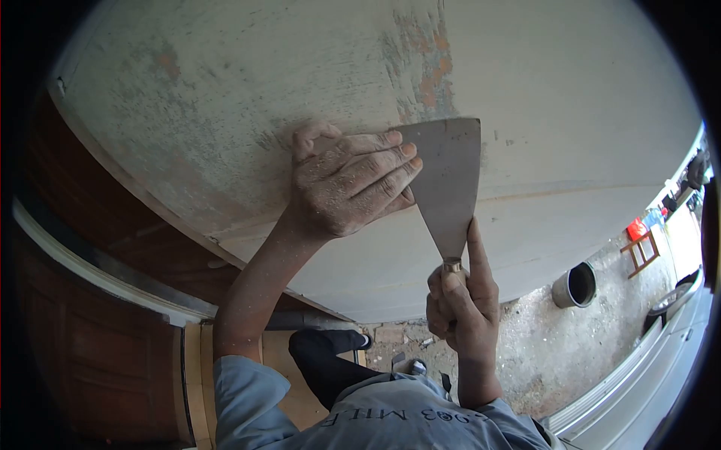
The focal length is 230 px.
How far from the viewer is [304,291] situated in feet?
1.913

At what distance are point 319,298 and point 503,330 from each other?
4.139 ft

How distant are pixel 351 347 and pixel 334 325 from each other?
402 millimetres

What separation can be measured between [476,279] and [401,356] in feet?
1.814

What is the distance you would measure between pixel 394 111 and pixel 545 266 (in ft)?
5.071

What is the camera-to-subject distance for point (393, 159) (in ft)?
0.499

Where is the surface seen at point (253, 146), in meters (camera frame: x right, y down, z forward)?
(-0.092, -0.072, 0.162)

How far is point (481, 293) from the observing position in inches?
7.45

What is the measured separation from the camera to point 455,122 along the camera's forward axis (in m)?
0.154

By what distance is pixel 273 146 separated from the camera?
16.6cm

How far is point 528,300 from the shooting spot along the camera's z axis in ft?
4.177

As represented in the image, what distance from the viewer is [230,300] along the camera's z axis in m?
0.238

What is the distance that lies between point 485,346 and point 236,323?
0.927ft

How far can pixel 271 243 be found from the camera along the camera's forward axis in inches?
8.64

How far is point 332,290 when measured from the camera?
599 millimetres

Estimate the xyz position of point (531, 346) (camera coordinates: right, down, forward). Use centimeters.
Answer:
(110.2, 75.1, 111.8)

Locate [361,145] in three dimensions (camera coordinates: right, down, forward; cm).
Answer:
(-0.3, -6.0, 14.7)

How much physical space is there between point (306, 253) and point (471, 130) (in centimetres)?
18.5
